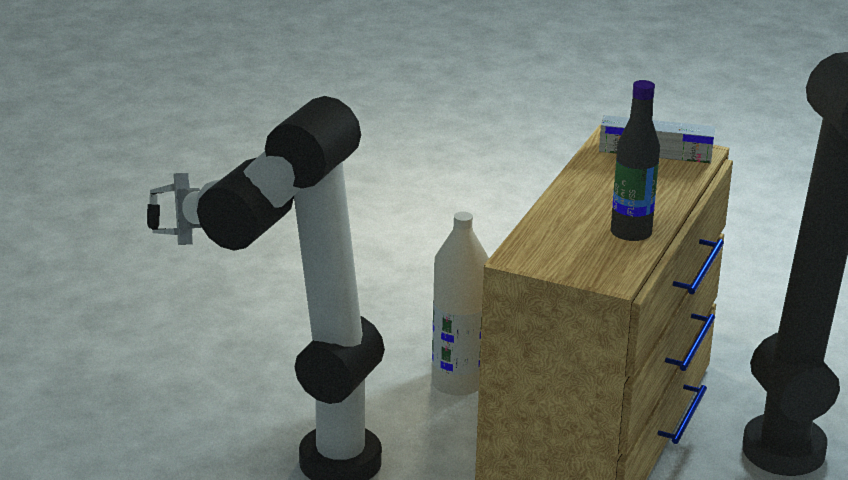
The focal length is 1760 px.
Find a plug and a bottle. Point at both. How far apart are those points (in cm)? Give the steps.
Plug: at (153, 212), depth ≈ 264.5 cm
Bottle: at (636, 169), depth ≈ 245.6 cm
Difference in the image plane ≈ 70.6 cm
Depth difference = 264.5 - 245.6 = 18.9 cm
Straight-line distance = sqrt(difference in the image plane^2 + depth difference^2) = sqrt(70.6^2 + 18.9^2) = 73.1 cm
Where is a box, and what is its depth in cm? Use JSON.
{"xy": [670, 138], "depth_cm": 272.5}
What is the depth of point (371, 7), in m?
4.365
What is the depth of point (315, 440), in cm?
270.6
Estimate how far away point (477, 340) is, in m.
2.843
